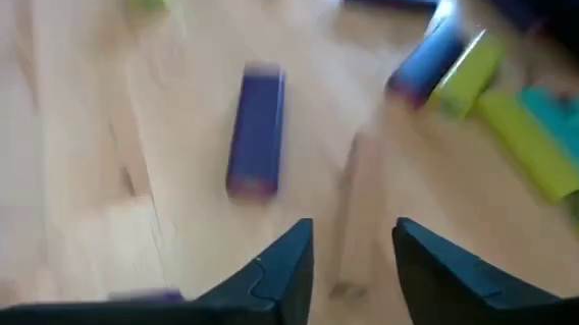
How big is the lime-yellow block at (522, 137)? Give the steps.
True size: about 7.8 cm
Edge pixels: (483, 94), (572, 192)
Size in pixels = sqrt((572 - 483)^2 + (192 - 94)^2) = 132 px
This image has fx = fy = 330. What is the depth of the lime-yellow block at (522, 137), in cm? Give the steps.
Depth = focal length * true size / size in pixels = 330 * 7.8 / 132 = 19.5 cm
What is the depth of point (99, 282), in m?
0.138
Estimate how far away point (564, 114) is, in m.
0.210
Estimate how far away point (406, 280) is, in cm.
9.3
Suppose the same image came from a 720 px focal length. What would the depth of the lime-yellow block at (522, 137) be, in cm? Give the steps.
Depth = focal length * true size / size in pixels = 720 * 7.8 / 132 = 42.5 cm
